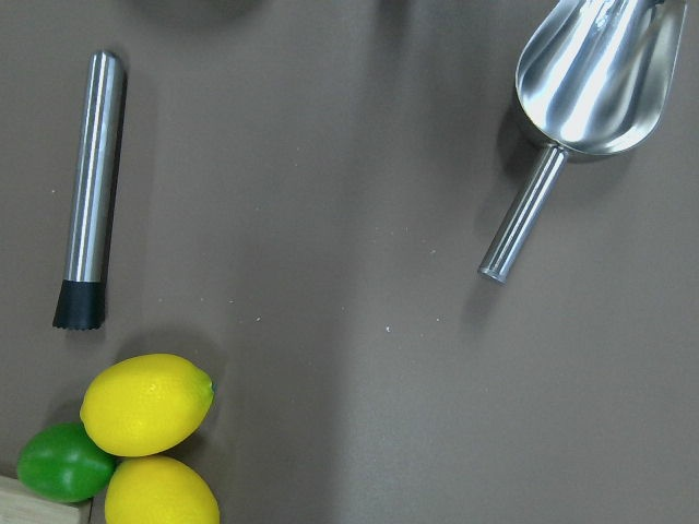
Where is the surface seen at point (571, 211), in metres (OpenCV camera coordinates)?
(0.158, -0.035, 0.362)

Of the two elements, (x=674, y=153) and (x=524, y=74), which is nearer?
(x=524, y=74)

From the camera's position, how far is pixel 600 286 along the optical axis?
0.361 meters

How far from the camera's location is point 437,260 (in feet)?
1.212

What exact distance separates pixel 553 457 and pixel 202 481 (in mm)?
251

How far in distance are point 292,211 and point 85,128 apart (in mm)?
163

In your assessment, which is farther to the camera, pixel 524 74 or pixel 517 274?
pixel 517 274

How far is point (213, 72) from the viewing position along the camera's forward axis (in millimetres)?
383

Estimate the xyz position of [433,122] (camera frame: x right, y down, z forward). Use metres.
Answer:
(0.060, -0.101, 0.370)

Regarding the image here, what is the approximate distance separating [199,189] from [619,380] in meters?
0.338

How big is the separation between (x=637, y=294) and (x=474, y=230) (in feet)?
0.402

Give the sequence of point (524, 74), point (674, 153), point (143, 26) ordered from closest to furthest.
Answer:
1. point (524, 74)
2. point (674, 153)
3. point (143, 26)

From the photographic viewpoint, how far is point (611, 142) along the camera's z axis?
32.5cm

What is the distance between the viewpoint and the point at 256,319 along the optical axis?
0.380 m

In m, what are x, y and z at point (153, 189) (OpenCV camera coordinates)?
(-0.151, -0.054, 0.386)

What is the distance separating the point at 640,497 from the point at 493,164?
260 millimetres

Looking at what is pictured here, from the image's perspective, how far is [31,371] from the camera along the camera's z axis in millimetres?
394

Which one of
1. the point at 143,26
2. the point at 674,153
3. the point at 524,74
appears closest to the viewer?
the point at 524,74

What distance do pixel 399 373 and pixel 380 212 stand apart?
12.0cm

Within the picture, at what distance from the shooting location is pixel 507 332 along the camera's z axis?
0.366 metres

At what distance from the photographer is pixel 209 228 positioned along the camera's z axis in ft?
1.256

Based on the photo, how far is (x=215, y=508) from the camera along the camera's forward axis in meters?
0.354

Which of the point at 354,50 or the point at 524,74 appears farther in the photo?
the point at 354,50
